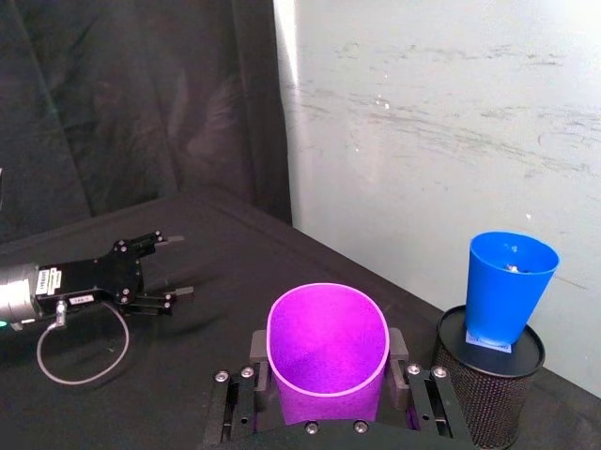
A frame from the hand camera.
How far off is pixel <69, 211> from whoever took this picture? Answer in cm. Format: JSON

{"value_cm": 74.2}

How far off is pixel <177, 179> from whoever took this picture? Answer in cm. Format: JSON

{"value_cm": 88.7}

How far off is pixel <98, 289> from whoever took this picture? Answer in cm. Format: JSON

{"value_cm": 37.9}

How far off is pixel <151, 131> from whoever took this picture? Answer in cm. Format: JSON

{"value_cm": 81.1}

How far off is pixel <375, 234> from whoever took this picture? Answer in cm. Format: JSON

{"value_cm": 93.9}

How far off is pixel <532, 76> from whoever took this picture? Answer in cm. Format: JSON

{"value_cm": 54.4}

